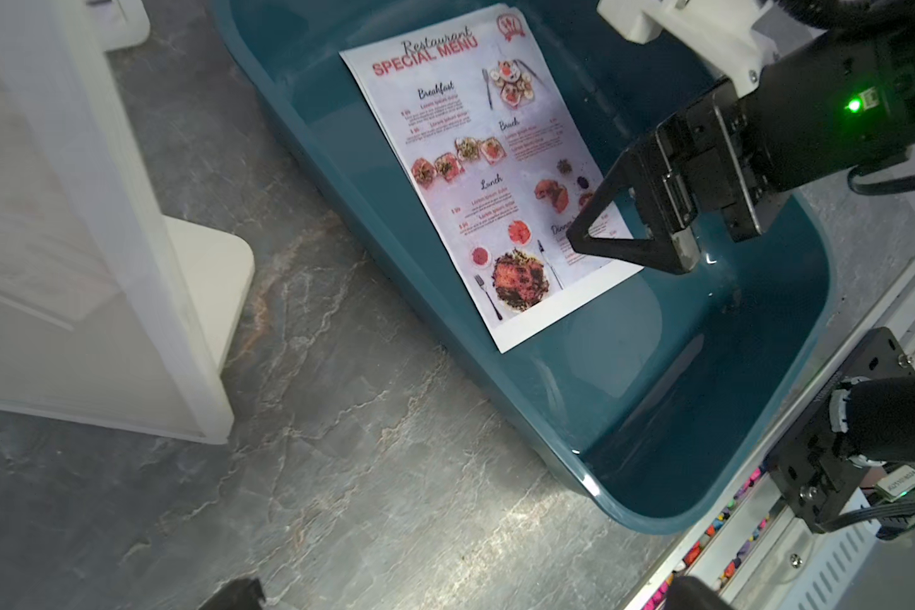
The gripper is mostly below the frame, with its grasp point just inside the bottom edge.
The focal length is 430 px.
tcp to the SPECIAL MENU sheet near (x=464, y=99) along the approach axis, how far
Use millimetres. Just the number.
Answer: 281
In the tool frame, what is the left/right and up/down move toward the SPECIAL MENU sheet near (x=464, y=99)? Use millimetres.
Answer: right by 7, up by 108
